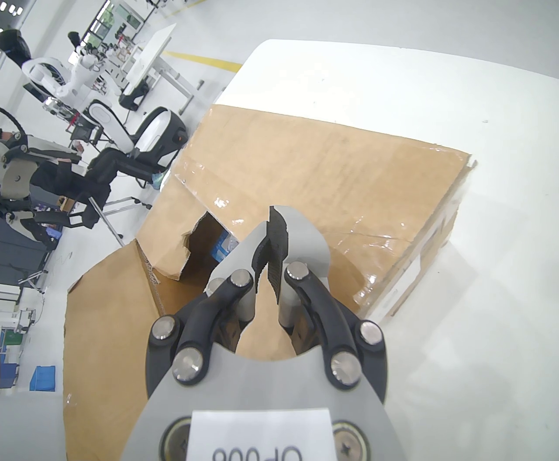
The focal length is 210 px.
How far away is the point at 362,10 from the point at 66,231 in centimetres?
529.9

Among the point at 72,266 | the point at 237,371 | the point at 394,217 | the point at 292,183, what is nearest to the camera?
the point at 237,371

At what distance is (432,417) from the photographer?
178mm

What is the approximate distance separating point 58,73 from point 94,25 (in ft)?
14.578

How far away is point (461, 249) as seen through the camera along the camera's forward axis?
0.210 meters

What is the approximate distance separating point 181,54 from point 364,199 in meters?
4.132

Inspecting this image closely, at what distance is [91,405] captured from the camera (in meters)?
0.175

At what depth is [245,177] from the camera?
0.197 metres

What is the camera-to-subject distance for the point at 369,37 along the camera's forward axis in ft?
3.926

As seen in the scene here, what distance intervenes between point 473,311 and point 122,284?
39.7cm

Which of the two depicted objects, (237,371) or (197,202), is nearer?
(237,371)

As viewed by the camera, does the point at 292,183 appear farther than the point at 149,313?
No

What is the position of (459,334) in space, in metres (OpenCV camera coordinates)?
(0.183, 0.111, 0.188)

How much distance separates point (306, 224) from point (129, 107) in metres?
4.560

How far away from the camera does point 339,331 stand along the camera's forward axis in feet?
0.214

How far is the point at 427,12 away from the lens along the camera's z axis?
1016 millimetres

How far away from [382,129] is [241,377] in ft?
1.154

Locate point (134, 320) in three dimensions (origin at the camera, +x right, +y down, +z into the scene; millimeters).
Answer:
(-148, 107, 219)

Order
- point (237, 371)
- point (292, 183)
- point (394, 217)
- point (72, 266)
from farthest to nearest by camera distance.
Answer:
point (72, 266), point (292, 183), point (394, 217), point (237, 371)

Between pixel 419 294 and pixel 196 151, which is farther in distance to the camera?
pixel 196 151

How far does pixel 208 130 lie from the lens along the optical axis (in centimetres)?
27.3

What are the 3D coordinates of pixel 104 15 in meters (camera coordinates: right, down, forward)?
(-3.543, -4.336, 3.937)

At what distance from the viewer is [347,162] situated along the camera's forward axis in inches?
5.38
